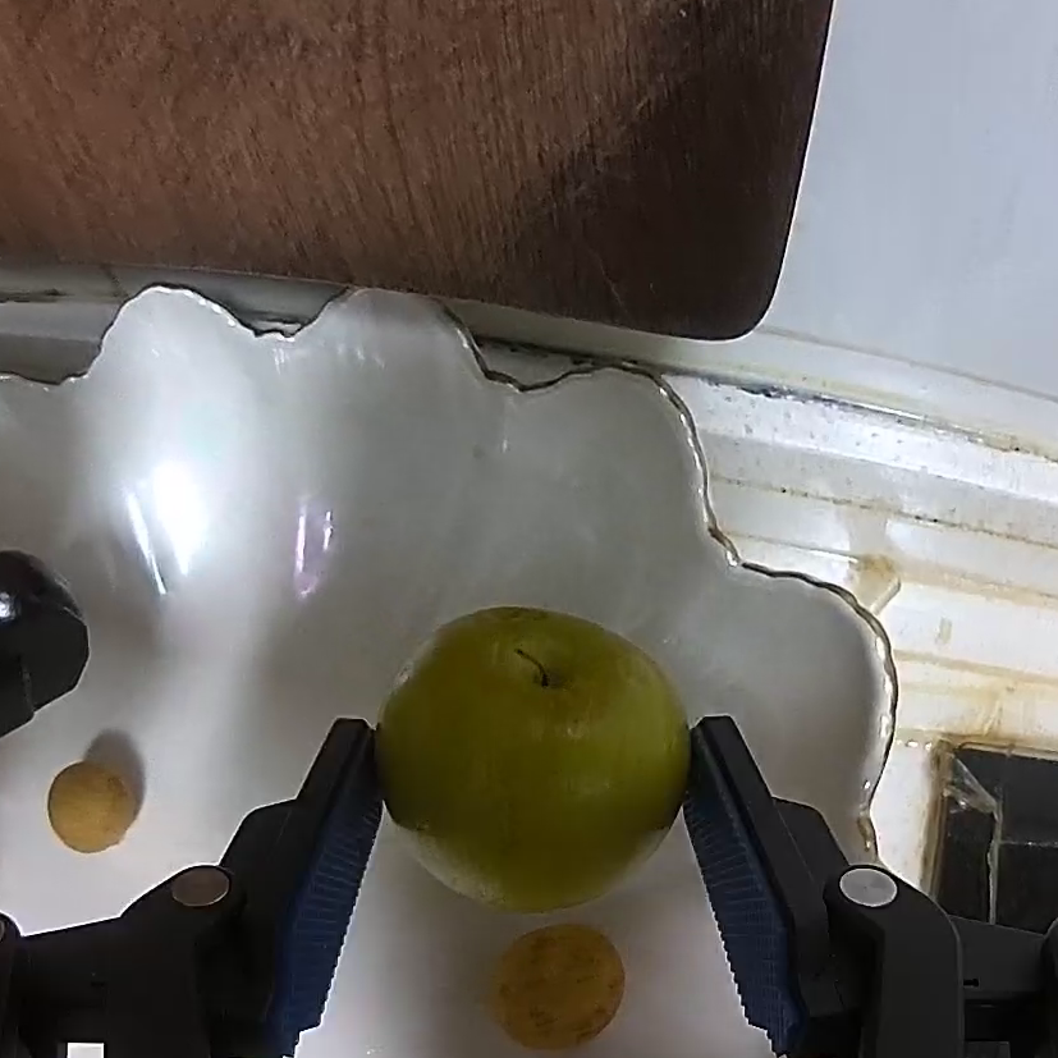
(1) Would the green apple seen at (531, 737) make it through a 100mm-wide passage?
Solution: yes
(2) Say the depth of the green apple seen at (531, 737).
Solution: 101mm
